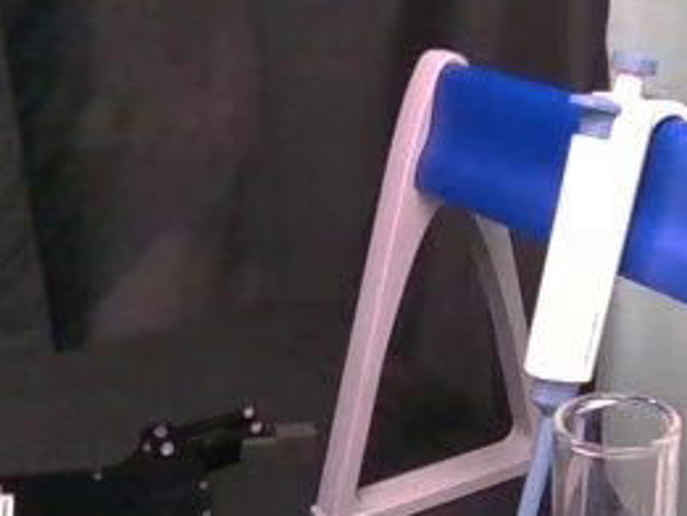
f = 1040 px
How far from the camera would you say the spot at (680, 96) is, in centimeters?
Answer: 91.0 centimeters.
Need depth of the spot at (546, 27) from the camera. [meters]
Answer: 0.927 meters.
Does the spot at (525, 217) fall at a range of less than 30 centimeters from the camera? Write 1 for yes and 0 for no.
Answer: 0
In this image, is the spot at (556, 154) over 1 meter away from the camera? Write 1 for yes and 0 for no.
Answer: 0
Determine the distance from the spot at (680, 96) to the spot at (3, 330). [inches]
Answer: 23.7 inches.
